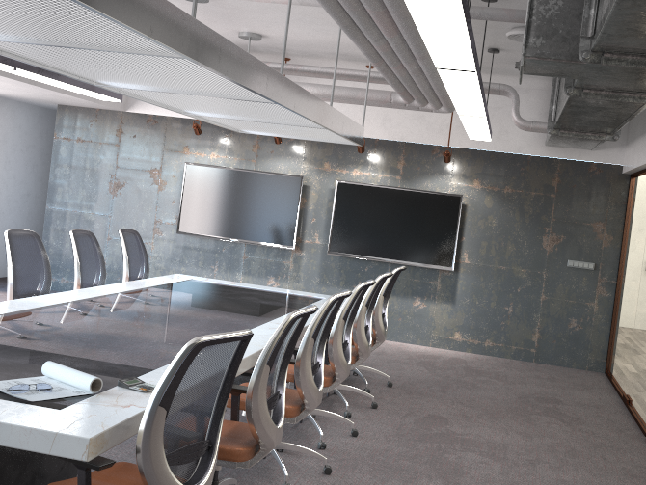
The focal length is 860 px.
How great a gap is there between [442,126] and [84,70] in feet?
20.0

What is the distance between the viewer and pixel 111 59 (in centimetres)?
468

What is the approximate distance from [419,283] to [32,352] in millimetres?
6938

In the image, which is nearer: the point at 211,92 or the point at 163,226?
the point at 211,92

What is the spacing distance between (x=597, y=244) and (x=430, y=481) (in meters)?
5.76

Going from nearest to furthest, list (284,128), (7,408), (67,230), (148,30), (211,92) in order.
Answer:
(7,408) < (148,30) < (211,92) < (284,128) < (67,230)

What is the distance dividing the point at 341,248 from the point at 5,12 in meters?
7.51

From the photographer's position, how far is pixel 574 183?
10364 mm

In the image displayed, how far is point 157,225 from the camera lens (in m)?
11.5

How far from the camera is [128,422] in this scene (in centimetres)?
341

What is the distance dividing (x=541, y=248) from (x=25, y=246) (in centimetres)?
621

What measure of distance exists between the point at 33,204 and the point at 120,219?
7.39 ft

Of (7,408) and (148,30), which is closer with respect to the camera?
(7,408)

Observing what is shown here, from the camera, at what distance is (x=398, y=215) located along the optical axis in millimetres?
10710

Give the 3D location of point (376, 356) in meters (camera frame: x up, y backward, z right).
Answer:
(-1.29, -9.69, 0.61)

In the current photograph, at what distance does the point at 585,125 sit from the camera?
7928 mm

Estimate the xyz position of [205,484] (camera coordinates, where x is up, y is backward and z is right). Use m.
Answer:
(-0.94, -3.37, -0.46)

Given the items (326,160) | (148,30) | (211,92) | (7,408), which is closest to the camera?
(7,408)

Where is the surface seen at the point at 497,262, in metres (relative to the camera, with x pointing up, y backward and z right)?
(-0.25, -10.58, 2.18)

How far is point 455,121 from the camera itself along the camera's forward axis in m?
10.6

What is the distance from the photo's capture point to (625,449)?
6.79 meters

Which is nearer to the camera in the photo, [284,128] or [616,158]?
[284,128]

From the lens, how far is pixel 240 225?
1115 cm
